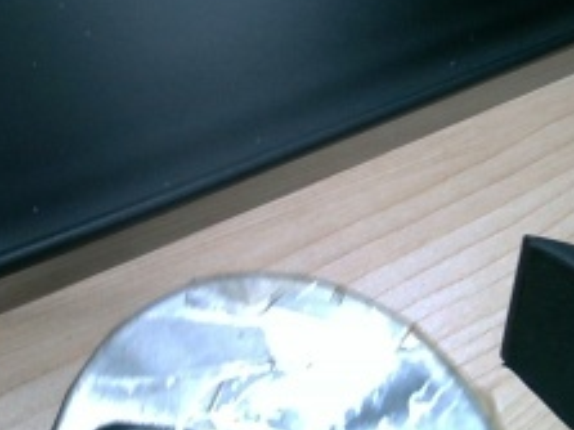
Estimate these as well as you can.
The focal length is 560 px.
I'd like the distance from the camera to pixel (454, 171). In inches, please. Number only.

10.2

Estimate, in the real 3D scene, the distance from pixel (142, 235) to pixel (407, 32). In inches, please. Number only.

6.9

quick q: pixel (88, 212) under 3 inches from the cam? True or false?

False

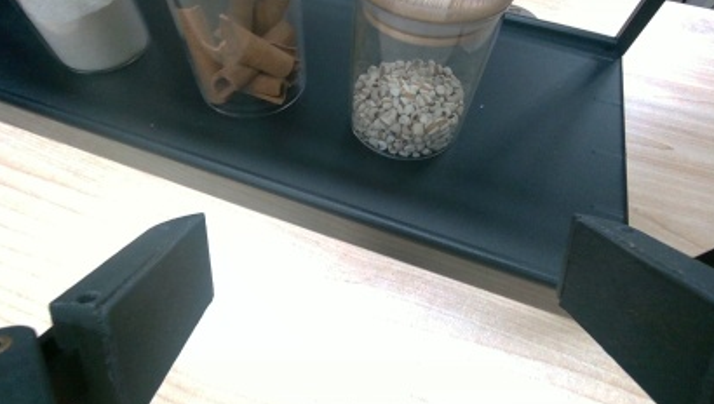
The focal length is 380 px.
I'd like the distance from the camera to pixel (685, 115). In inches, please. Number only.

10.0

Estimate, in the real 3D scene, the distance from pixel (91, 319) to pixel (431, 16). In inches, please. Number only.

5.2

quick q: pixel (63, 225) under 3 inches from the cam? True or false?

False

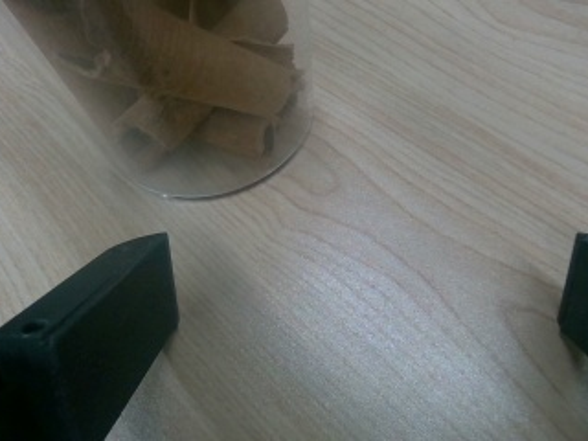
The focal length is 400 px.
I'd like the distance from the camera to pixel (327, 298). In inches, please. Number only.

3.9

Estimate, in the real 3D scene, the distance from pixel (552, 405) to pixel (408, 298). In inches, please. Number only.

1.5

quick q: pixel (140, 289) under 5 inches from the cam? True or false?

True

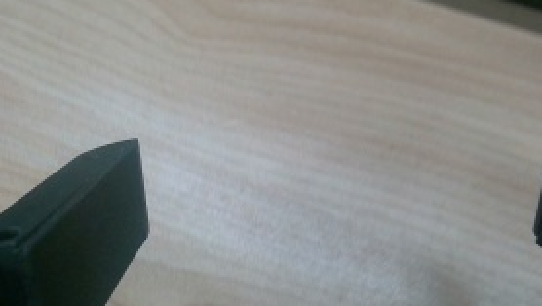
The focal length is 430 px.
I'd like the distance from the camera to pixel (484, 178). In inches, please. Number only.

5.4

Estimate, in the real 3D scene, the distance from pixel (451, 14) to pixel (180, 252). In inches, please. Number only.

5.5

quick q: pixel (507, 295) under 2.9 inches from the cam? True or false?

False

